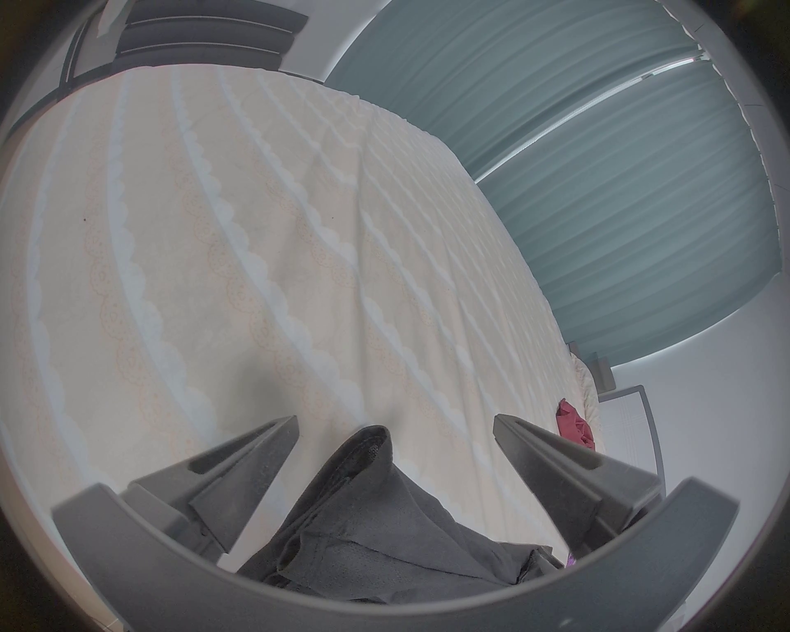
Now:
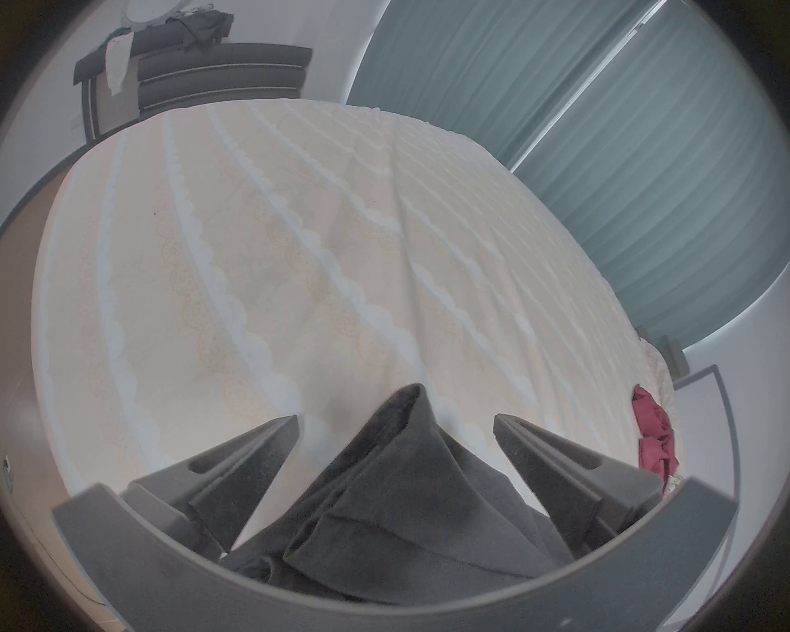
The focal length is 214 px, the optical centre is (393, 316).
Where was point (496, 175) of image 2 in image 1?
[461, 187]
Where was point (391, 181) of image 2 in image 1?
[354, 192]
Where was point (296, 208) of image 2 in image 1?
[242, 223]
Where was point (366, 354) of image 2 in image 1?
[311, 406]
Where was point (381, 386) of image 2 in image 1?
[326, 436]
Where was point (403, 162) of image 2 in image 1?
[371, 166]
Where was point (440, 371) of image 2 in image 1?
[382, 414]
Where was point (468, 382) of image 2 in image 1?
[406, 422]
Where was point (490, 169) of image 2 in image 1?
[457, 180]
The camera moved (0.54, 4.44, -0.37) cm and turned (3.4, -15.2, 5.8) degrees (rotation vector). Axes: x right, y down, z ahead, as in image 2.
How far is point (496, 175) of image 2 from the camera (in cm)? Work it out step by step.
Match in image 1: (461, 187)
Lens distortion: too large to triangulate
Estimated depth ≈ 61.9 cm
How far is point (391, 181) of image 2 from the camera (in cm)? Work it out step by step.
Match in image 1: (354, 192)
Lens distortion: too large to triangulate
Estimated depth ≈ 25.1 cm
